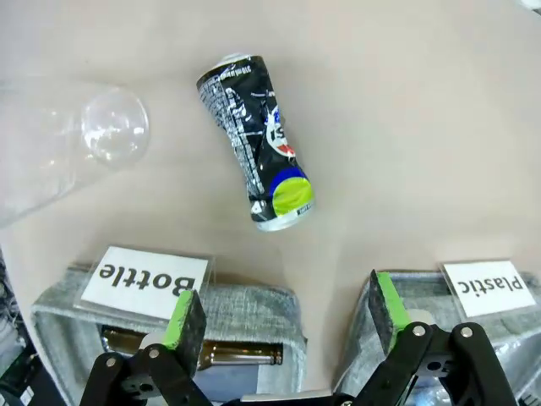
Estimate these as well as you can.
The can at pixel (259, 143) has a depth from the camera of 21.8 cm.
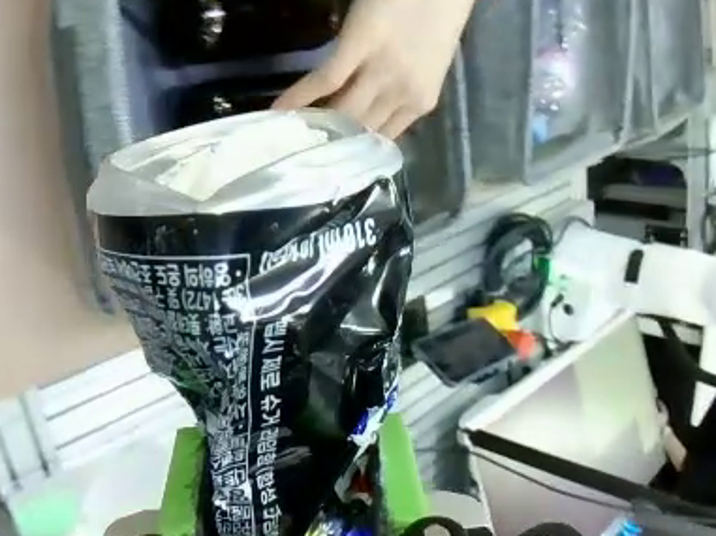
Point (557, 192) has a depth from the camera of 110.7 cm.
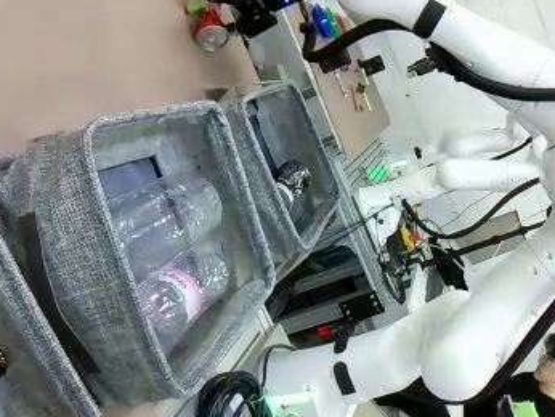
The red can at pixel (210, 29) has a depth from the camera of 87.3 cm.
